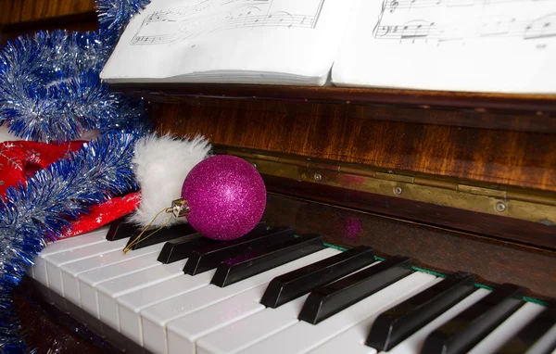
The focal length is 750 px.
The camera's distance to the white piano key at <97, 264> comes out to 0.51 meters.
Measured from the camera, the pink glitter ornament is 0.51 meters away.
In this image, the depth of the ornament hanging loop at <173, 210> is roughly 0.52 meters.
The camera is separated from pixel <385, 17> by 0.47 meters.
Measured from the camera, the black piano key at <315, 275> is 0.47 meters away.
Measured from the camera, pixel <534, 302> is 0.46 meters away.
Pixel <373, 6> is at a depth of 0.48 meters.
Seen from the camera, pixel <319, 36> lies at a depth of 0.48 meters.
